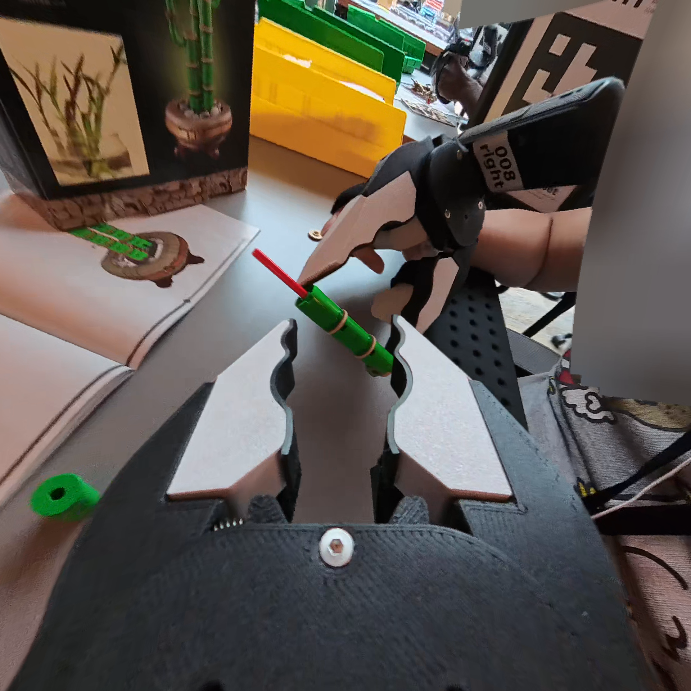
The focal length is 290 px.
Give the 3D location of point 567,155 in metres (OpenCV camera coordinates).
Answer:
(0.121, -0.103, 0.158)

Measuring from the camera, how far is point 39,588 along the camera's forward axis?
118mm

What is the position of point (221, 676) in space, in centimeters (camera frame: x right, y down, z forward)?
(-1.6, 4.3, 3.8)

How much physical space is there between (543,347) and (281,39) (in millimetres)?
693

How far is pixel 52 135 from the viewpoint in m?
0.19

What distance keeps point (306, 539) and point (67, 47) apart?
0.941 ft

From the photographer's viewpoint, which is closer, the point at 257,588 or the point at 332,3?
the point at 257,588

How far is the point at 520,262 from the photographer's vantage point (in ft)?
1.25

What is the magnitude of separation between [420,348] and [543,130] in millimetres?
152

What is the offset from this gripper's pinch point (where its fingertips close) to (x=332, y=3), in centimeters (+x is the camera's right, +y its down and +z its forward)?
(-4.2, -109.2, 78.6)

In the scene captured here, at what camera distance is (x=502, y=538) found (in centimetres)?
5.5

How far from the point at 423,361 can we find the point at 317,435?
118mm

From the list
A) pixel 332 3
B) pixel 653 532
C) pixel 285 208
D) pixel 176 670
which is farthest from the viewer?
pixel 332 3

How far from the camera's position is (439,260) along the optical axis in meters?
0.21

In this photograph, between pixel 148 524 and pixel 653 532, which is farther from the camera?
pixel 653 532

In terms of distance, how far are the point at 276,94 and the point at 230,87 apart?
0.17 metres

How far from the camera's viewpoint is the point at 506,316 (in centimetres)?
172.6

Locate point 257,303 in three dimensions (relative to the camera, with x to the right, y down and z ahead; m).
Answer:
(-0.075, -0.035, 0.247)

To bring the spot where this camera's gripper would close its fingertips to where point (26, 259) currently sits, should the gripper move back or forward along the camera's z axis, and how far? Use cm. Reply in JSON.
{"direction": "forward", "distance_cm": 4.3}

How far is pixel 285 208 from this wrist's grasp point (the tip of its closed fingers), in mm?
258

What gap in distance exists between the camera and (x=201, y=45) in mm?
221

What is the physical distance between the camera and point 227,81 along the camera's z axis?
0.25 m

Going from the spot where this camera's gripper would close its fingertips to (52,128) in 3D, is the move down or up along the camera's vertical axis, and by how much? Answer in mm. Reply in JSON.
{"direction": "up", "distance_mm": 125}

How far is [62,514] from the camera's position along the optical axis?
120 mm

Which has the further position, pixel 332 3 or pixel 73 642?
pixel 332 3

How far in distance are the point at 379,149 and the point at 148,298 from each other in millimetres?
401

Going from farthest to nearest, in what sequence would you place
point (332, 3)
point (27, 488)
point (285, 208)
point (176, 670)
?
point (332, 3) → point (285, 208) → point (27, 488) → point (176, 670)
